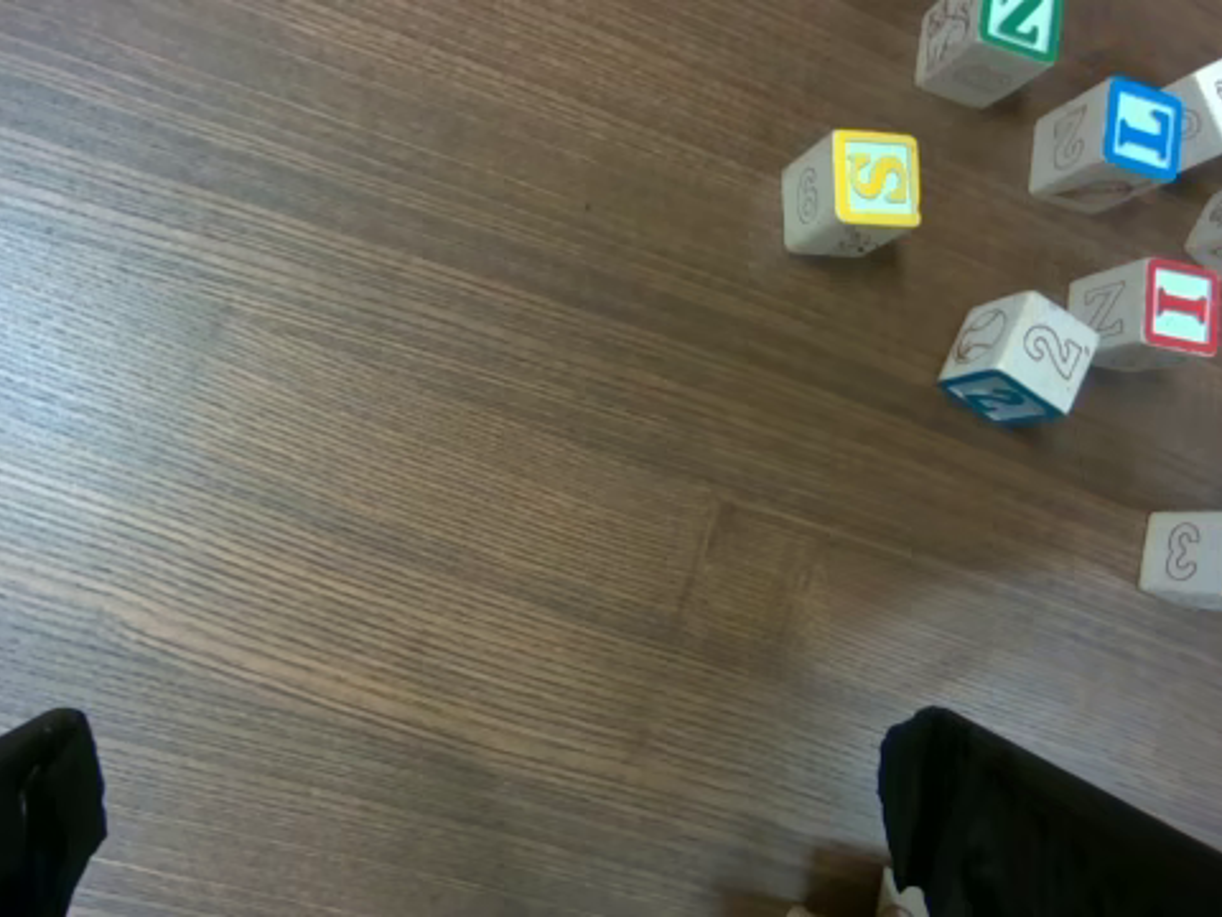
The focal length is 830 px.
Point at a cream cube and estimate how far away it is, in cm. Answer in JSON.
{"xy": [851, 187], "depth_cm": 25.3}
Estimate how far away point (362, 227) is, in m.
0.254
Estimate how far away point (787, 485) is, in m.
0.273
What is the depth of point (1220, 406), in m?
0.310
